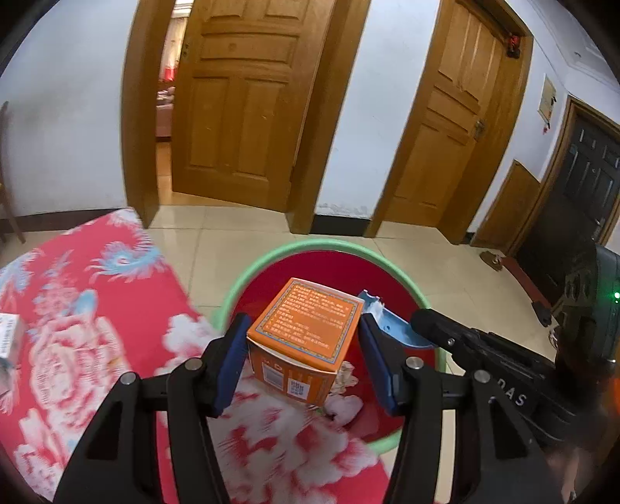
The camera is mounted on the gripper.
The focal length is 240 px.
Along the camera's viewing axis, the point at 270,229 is 130 centimetres out.
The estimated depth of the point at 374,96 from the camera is 89 centimetres.
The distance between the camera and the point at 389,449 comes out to 13 centimetres.
